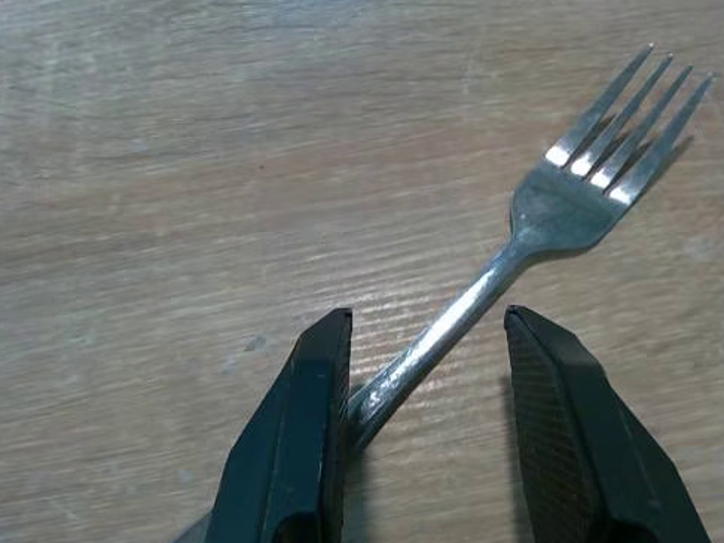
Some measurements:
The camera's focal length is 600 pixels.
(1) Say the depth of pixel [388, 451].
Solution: 11.4 cm.
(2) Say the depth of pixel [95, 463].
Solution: 11.7 cm.
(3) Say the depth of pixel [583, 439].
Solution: 7.4 cm.
